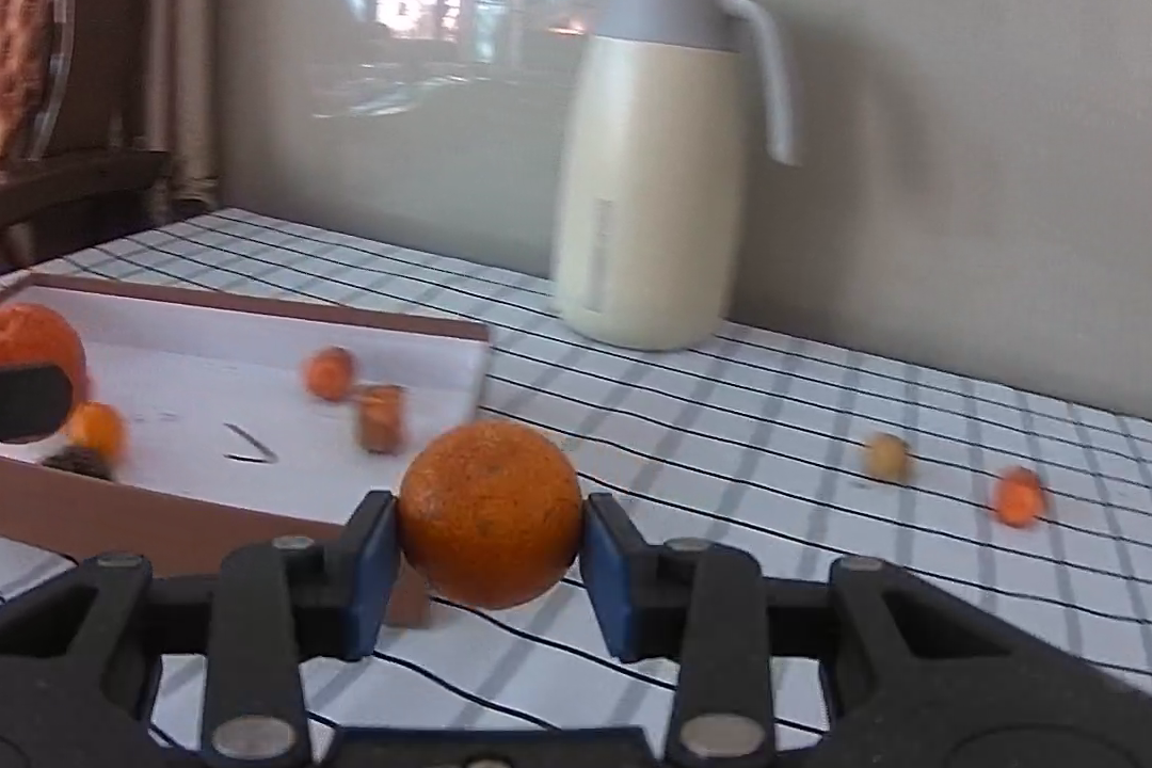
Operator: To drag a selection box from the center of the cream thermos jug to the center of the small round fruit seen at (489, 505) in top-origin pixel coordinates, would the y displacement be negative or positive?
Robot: positive
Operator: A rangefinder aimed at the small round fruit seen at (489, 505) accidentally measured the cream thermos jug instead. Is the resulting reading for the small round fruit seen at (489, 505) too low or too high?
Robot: too high
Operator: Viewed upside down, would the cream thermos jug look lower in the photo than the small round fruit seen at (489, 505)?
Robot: yes
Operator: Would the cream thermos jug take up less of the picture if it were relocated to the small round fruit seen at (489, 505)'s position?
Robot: no
